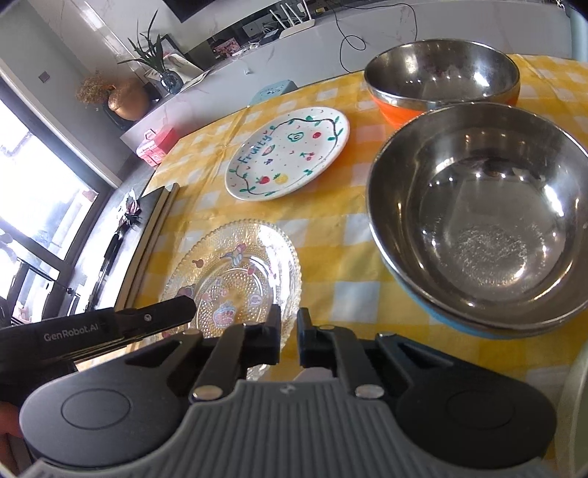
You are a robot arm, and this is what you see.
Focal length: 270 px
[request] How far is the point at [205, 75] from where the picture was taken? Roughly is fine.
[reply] About 132cm
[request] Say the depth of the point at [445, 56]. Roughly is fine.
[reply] About 16cm
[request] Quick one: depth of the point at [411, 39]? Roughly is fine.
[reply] About 89cm
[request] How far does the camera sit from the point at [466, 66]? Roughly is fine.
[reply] About 15cm
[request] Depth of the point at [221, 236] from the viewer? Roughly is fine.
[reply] About 20cm
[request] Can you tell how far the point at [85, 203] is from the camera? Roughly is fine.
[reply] About 194cm
